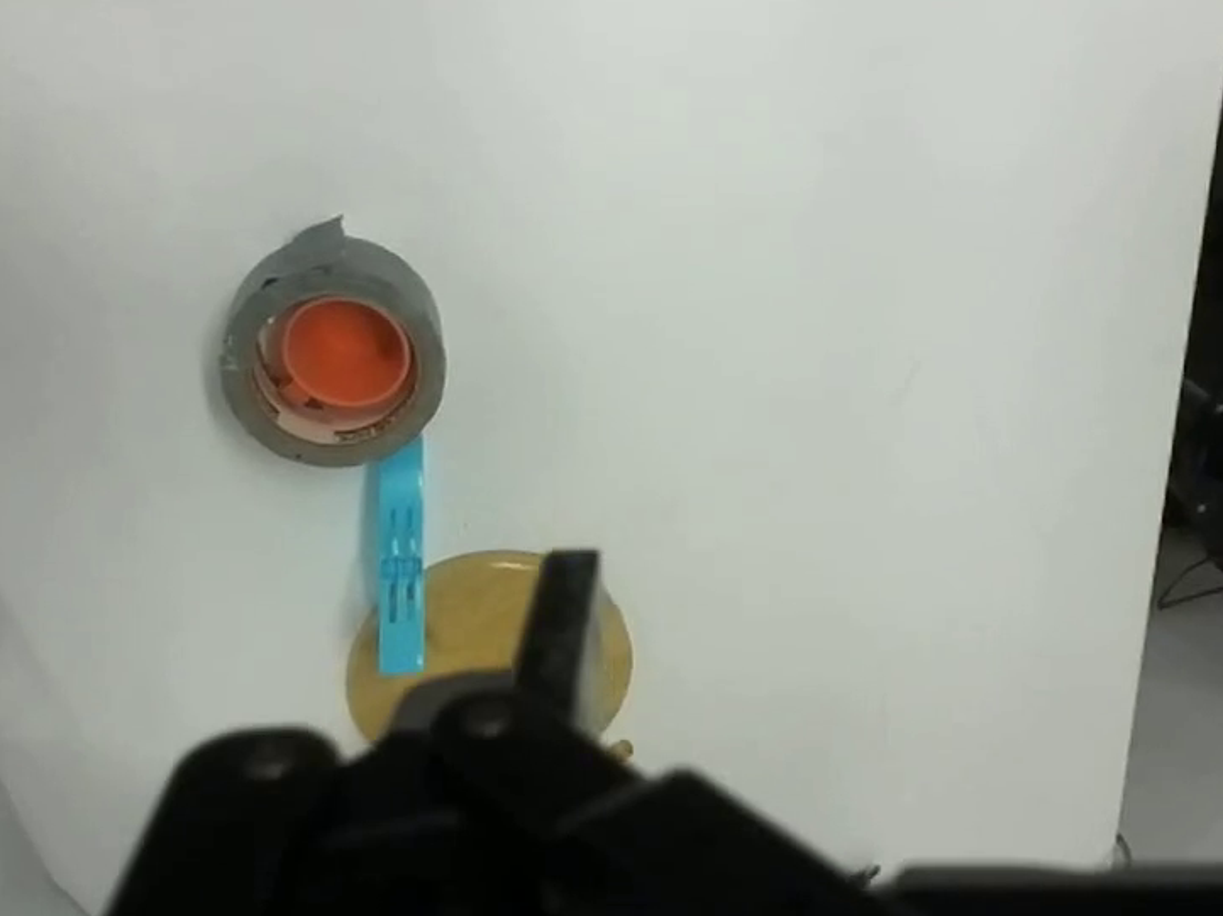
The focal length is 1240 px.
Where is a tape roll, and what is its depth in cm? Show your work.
Location: (329, 341)
Edge pixels: (239, 420), (424, 286)
Size in pixels = sqrt((424 - 239)^2 + (420 - 286)^2) = 228 px
Actual size ≈ 10.7 cm
Distance = focal length * actual size / size in pixels = 1240 * 10.7 / 228 = 58.2 cm
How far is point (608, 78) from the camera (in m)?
0.603
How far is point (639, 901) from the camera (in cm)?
8.7
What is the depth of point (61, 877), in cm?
73.4
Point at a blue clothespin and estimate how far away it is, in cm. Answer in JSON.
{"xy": [397, 473], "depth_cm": 62.8}
